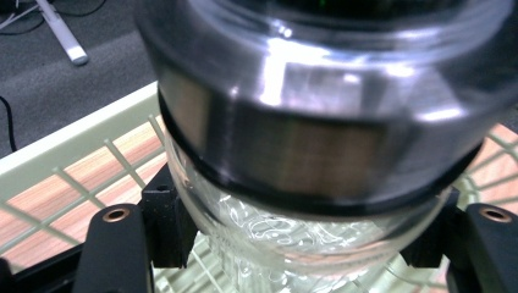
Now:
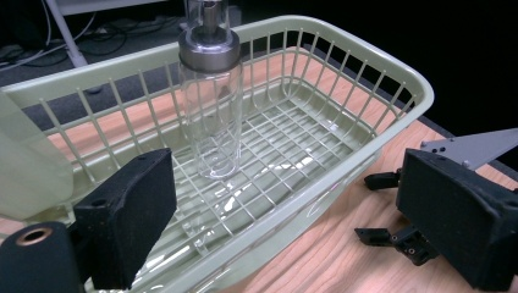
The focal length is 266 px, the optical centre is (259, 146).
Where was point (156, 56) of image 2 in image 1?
[133, 112]
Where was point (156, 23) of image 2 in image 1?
out of view
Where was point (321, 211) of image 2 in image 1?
out of view
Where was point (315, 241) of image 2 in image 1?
out of view
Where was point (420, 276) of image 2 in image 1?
out of view
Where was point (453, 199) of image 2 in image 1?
on the gripper
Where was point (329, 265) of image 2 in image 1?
out of view
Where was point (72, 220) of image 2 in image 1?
out of view
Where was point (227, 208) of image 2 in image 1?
out of view
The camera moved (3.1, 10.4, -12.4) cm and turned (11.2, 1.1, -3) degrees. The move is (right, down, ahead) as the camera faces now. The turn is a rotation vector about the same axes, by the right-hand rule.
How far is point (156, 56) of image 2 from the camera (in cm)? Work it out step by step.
Same point in image 1: (133, 112)
Lens distortion: small
Without the rotation = (133, 112) rotated by (-11.2, -1.1, 3) degrees = (128, 157)
Disparity in y = 157 - 56 = 101 px
Pixels from centre = 157 - 146 = 11 px
Depth = (focal length * move down - pixels from centre * move ahead) / disparity = (266 * 10.4 - 11 * (-12.4)) / 101 = (2766.4 - (-136.4)) / 101 = 2902.8 / 101 = 28.7 cm
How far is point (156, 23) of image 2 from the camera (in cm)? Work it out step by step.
Same point in image 1: out of view, so can't triangulate
Depth by eye: about 208.6 cm
